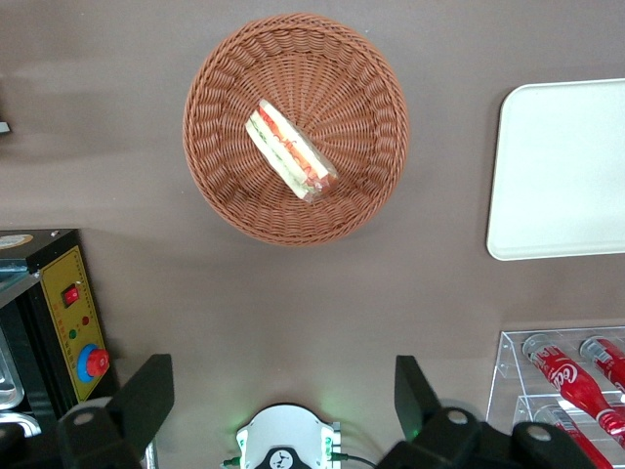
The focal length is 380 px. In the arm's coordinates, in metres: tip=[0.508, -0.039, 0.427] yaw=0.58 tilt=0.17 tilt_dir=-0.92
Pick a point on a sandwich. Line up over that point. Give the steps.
Sandwich: at (290, 150)
Spot straight below the gripper: (301, 181)
Error right in the picture ≈ -0.011 m
Error up in the picture ≈ 0.055 m
Picture right, in the arm's axes = (cos(yaw), sin(yaw)) = (cos(0.58), sin(0.58)) = (0.836, 0.548)
Picture up, in the arm's axes = (-sin(yaw), cos(yaw)) = (-0.548, 0.836)
Move = error right × picture right + error up × picture up = -0.011 × (0.836, 0.548) + 0.055 × (-0.548, 0.836) = (-0.039, 0.040) m
New position = tip + move = (0.508, -0.039) + (-0.039, 0.040) = (0.469, 0.001) m
Length of the move = √((-0.039)² + 0.040²) = 0.056 m
Lined up before the move (within 0.02 m)? 0.056 ≥ 0.02, so no
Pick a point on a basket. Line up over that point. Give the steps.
Basket: at (229, 194)
Spot straight below the gripper: (301, 181)
Error right in the picture ≈ -0.101 m
Error up in the picture ≈ -0.012 m
Picture right, in the arm's axes = (cos(yaw), sin(yaw)) = (cos(0.58), sin(0.58)) = (0.836, 0.548)
Picture up, in the arm's axes = (-sin(yaw), cos(yaw)) = (-0.548, 0.836)
Move = error right × picture right + error up × picture up = -0.101 × (0.836, 0.548) + (-0.012) × (-0.548, 0.836) = (-0.078, -0.065) m
New position = tip + move = (0.508, -0.039) + (-0.078, -0.065) = (0.430, -0.104) m
Length of the move = √((-0.078)² + (-0.065)²) = 0.102 m
Lined up before the move (within 0.02 m)? 0.102 ≥ 0.02, so no
